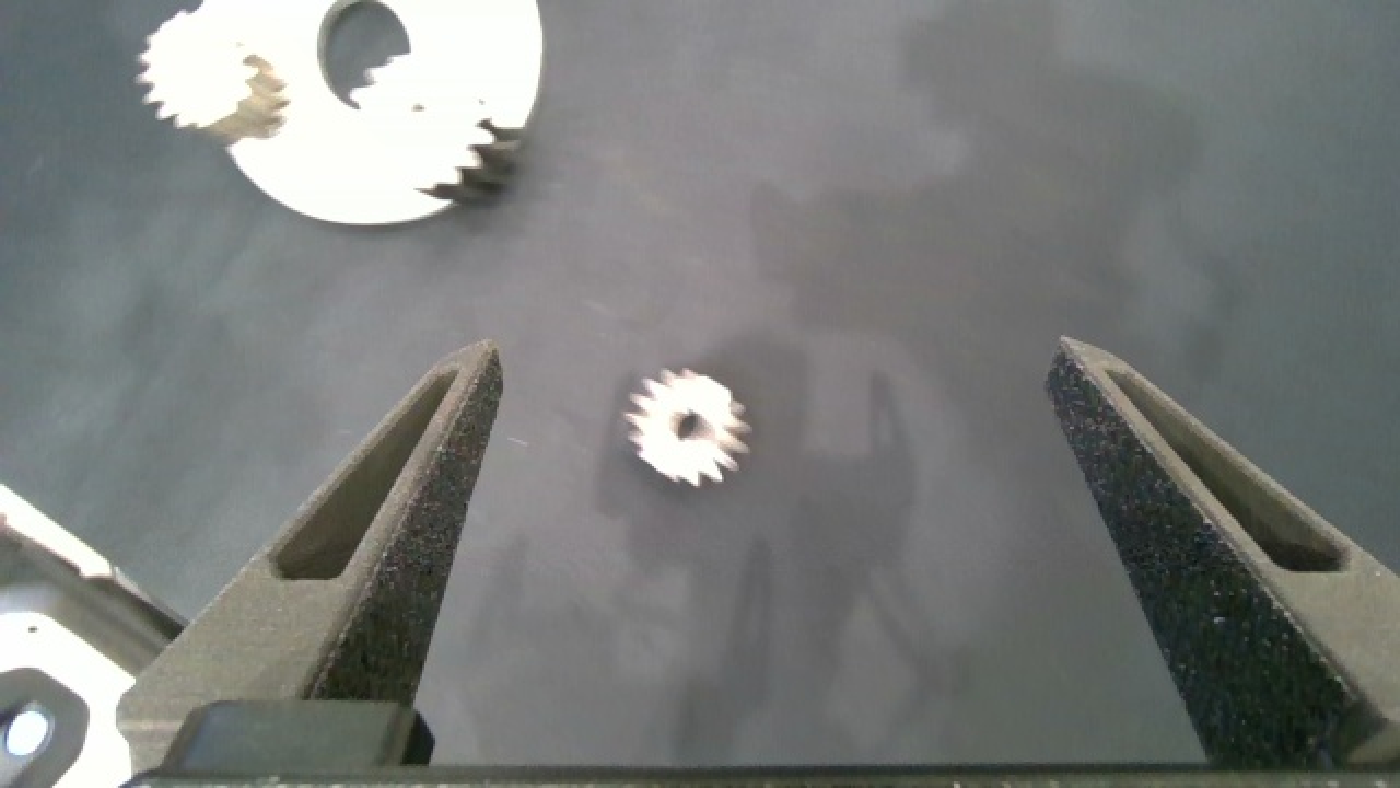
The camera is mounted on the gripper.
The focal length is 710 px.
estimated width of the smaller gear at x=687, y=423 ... 2 in.
